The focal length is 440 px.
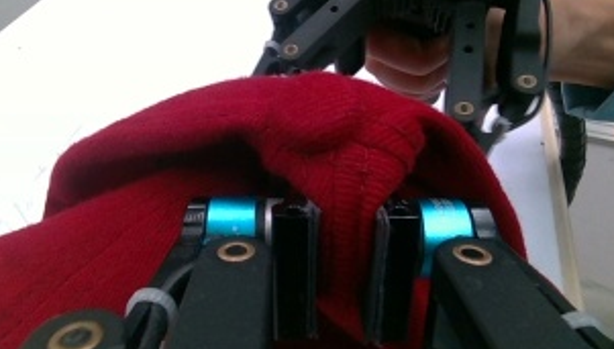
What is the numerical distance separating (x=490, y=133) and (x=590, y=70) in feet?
0.427

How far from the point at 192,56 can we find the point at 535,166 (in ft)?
1.055

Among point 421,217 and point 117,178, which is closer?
point 421,217

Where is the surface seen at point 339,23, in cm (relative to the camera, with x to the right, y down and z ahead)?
(1.2, -5.9, 17.1)

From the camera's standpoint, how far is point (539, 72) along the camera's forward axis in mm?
148

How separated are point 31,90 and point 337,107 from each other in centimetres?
40.7

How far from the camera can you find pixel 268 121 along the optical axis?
0.094 metres

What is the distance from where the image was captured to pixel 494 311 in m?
0.062

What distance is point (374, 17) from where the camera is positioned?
0.600ft

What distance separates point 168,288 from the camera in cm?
7.1

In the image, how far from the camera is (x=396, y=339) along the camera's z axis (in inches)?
3.53

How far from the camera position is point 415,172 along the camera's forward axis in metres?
0.120

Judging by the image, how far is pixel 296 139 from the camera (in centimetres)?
9.0

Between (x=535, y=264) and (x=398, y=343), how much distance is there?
0.237 meters

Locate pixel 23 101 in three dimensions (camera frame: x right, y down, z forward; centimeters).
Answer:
(-25.8, -6.7, 38.6)

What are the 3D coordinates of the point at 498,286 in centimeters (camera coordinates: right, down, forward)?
(2.8, 1.7, 6.8)

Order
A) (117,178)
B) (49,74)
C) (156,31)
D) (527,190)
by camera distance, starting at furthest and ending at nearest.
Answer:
(156,31) > (49,74) > (527,190) > (117,178)

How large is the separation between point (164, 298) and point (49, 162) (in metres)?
0.327

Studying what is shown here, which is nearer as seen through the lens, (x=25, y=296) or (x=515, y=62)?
(x=25, y=296)

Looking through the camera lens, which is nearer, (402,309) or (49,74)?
(402,309)

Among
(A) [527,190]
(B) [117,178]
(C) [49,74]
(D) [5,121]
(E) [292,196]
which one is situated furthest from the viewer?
(C) [49,74]

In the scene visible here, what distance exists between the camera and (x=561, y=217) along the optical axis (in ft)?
1.047

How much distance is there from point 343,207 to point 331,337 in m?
0.043
